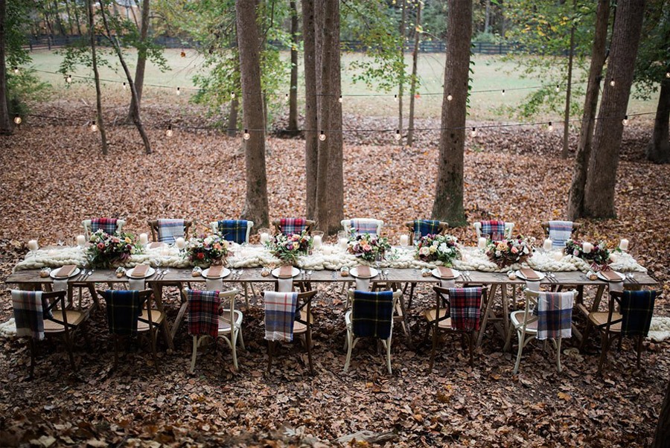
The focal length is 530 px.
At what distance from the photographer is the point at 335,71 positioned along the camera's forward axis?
8672mm

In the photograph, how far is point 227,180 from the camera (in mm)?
13758

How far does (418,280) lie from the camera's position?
588 centimetres

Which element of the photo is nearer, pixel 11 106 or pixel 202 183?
pixel 202 183

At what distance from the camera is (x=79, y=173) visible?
1392cm

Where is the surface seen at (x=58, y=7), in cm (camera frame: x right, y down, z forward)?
(-930, -727, 1769)

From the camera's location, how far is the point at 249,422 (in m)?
4.69

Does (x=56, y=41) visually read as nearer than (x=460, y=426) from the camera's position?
No

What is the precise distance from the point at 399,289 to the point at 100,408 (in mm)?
3726

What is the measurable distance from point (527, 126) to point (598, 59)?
28.8 feet

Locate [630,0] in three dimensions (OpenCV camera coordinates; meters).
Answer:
(5.18, -3.93, 9.23)

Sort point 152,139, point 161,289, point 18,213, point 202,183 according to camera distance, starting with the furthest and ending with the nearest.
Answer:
1. point 152,139
2. point 202,183
3. point 18,213
4. point 161,289

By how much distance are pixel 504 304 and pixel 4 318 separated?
6.19 m

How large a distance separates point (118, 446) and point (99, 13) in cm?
1467

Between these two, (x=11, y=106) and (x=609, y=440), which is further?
(x=11, y=106)

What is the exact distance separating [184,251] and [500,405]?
390cm

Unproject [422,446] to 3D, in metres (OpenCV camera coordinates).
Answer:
(0.74, 1.88, 4.43)

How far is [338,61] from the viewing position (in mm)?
8680

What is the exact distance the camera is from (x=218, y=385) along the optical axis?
531 cm

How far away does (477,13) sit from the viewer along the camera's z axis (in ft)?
53.6

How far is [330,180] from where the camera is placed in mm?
9484

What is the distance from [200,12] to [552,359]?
13.0m

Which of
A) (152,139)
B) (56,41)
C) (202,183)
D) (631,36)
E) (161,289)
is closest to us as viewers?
(161,289)
